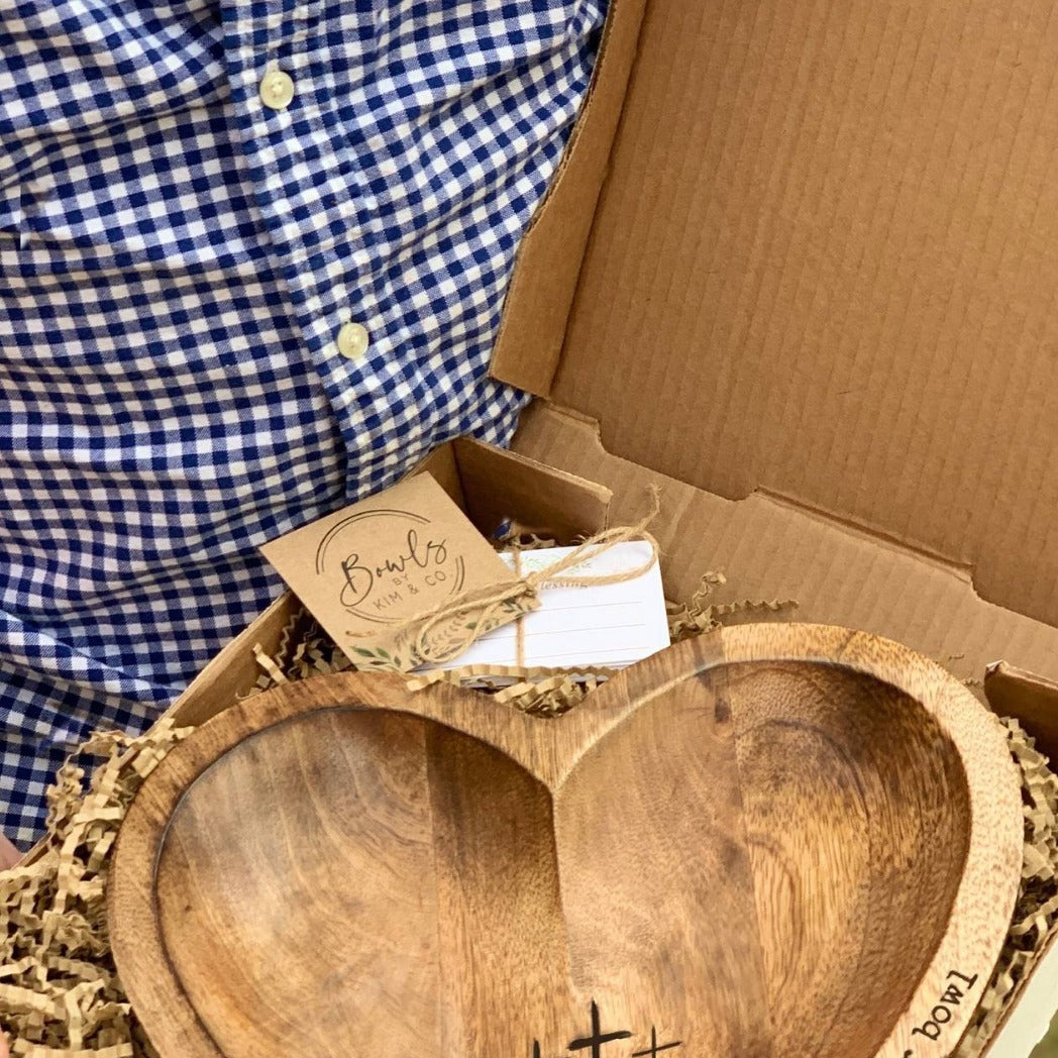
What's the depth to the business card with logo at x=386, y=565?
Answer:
Roughly 779mm
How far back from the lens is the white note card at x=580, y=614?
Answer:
Roughly 781mm
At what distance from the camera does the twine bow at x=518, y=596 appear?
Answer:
Roughly 781mm
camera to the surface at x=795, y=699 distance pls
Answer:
Roughly 714mm
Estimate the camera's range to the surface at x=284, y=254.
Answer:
Roughly 727mm
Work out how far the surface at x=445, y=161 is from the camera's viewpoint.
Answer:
Roughly 756mm
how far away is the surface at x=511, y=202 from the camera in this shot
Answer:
Roughly 781mm
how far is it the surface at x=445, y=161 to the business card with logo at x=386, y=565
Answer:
Roughly 136mm
